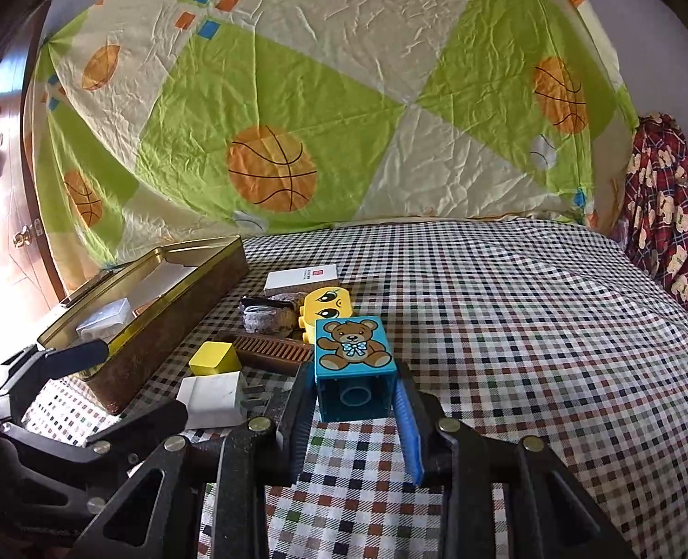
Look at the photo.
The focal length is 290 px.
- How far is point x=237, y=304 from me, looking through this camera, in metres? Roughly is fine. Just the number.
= 0.31
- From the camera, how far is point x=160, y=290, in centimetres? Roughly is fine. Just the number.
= 36
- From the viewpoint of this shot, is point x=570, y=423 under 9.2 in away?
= yes
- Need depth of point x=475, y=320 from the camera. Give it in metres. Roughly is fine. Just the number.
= 0.23
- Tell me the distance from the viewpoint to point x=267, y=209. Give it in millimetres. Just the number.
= 477
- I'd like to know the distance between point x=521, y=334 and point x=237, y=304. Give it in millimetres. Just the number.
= 290
